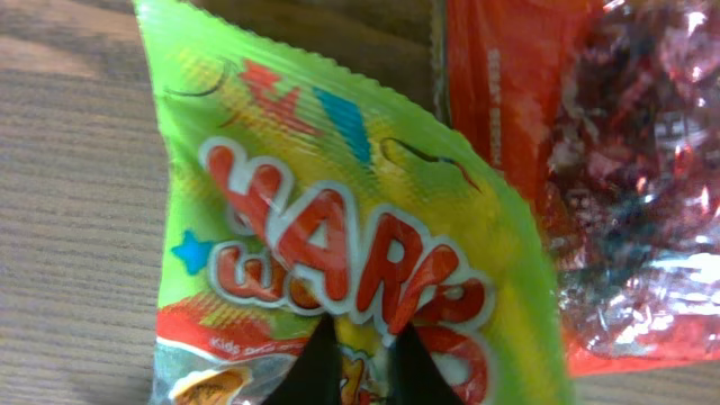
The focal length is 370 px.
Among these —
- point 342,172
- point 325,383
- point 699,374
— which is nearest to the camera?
point 325,383

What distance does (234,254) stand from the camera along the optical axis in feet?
0.287

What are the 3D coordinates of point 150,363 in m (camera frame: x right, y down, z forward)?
(-0.066, 0.050, 0.113)

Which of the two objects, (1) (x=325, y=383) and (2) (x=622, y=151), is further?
(2) (x=622, y=151)

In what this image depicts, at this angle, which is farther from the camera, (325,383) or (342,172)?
(342,172)

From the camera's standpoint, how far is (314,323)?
3.43 inches

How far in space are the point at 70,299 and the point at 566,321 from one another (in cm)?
14.3

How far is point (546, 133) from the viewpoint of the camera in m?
0.092

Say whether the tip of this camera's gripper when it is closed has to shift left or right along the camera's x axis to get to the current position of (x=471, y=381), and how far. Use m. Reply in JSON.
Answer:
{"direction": "right", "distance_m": 0.026}

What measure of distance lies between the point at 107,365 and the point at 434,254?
108 mm

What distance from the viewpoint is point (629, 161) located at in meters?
0.092

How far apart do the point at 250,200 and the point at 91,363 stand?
84 millimetres

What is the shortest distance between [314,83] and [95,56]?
0.059 meters

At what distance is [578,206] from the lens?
0.095m

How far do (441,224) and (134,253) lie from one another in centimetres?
8.7

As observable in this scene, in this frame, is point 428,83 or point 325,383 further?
point 428,83

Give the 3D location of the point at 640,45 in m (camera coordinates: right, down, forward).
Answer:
(0.067, -0.038, 0.086)

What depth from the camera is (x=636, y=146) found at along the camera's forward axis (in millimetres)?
91

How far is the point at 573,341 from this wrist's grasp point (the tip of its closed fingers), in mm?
60

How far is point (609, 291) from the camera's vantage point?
9.8 centimetres

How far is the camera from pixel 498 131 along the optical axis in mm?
92

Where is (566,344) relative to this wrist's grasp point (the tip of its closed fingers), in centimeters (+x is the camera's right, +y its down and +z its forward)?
(5.8, 0.6, 0.6)

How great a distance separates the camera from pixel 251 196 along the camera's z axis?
0.271 feet

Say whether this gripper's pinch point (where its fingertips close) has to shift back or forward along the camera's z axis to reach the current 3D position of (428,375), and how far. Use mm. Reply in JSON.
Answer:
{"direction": "back", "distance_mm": 33}

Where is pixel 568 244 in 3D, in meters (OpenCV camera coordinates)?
(0.055, 0.011, 0.096)

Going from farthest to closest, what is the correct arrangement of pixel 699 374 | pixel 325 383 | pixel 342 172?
pixel 699 374
pixel 342 172
pixel 325 383
